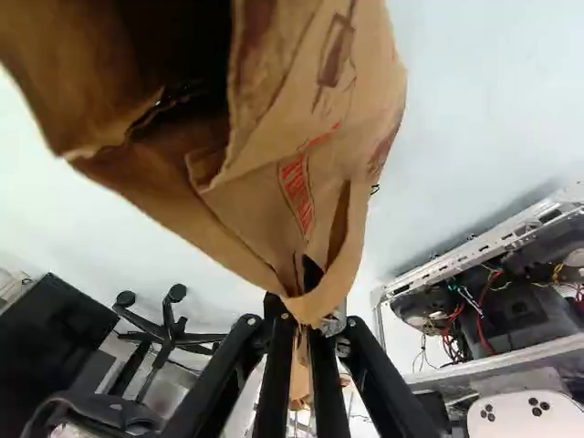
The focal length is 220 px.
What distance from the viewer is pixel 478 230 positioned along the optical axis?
55.4cm

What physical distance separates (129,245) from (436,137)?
3.508ft

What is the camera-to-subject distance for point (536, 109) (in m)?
0.372

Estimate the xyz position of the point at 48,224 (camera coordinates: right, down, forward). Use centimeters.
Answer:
(-100.7, -0.9, 85.6)

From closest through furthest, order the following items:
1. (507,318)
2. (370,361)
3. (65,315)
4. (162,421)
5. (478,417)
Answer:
(370,361), (478,417), (507,318), (162,421), (65,315)

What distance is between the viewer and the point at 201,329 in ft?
4.340

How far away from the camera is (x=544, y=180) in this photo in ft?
1.466

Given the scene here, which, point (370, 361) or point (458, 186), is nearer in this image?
point (370, 361)

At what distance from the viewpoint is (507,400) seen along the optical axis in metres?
0.294

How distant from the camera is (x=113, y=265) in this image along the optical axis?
38.59 inches

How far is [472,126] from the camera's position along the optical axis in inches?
16.04

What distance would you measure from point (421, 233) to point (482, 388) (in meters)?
0.347

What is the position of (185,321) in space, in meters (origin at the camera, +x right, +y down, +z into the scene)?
(-0.642, 0.533, 1.230)

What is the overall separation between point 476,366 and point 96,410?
1084 millimetres

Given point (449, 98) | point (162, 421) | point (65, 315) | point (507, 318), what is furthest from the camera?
point (65, 315)

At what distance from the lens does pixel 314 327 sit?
12.3 cm

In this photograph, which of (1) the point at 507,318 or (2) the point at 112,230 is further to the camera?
(2) the point at 112,230

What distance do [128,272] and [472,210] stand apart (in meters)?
1.323

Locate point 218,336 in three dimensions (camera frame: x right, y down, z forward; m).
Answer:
(-0.409, 0.551, 1.102)

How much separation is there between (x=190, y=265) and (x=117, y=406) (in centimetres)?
51.5

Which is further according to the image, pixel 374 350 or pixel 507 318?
pixel 507 318

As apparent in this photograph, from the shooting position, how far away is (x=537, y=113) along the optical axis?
375mm

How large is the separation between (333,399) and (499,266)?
2.029ft
